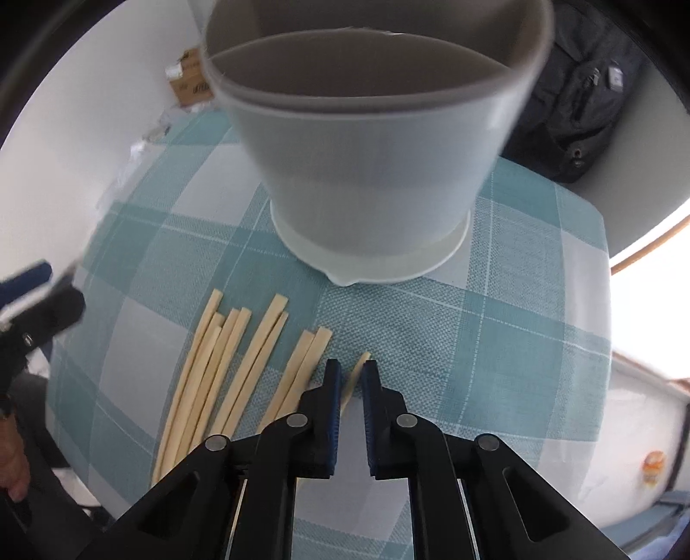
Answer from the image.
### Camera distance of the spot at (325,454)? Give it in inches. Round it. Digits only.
3

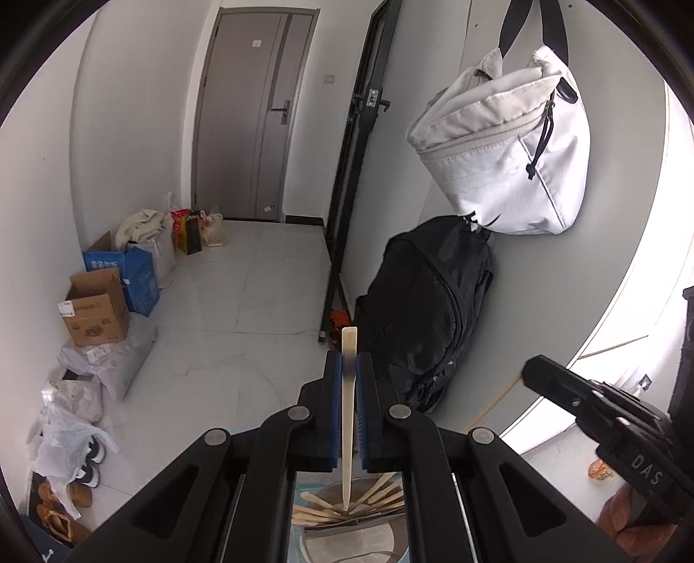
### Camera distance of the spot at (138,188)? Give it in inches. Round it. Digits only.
45

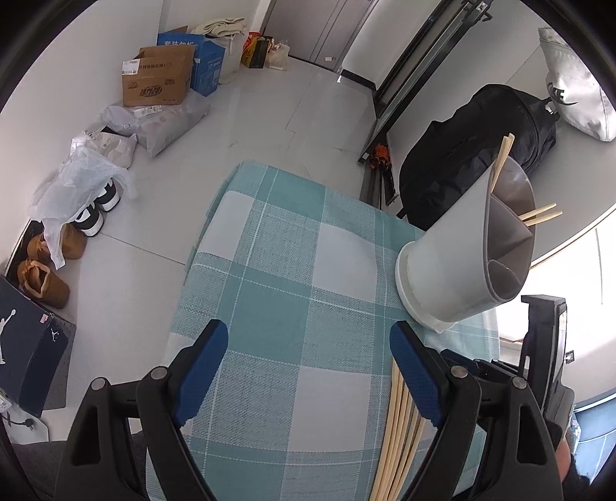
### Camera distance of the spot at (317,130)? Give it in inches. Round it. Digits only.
43

